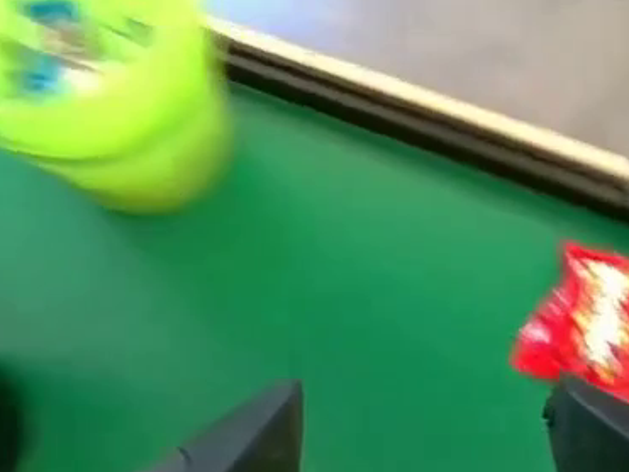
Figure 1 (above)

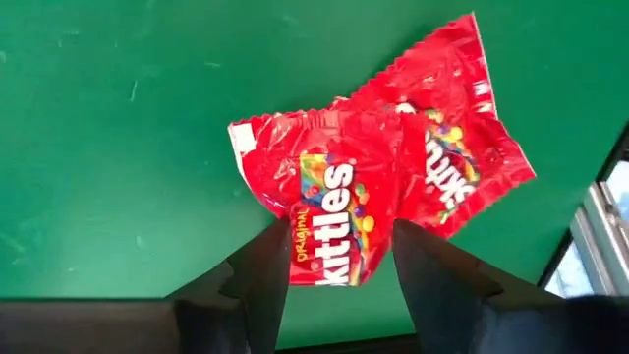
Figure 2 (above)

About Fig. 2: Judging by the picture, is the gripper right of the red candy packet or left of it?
left
